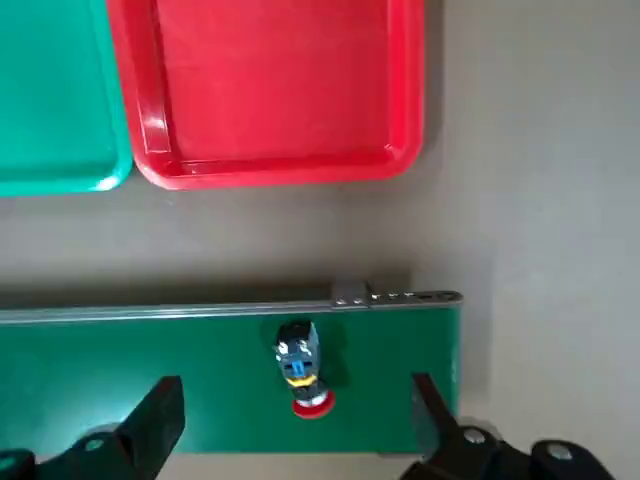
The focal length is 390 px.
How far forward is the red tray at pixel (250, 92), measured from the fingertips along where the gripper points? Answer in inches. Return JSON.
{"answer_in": 8.9}

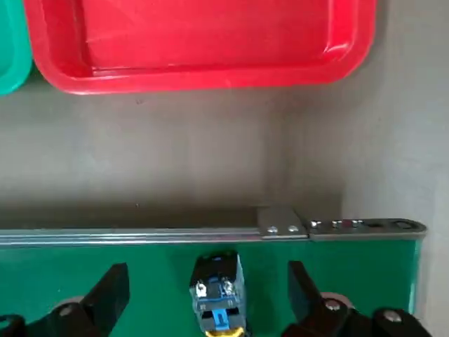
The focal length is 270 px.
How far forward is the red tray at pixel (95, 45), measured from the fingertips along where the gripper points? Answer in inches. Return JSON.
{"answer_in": 3.9}

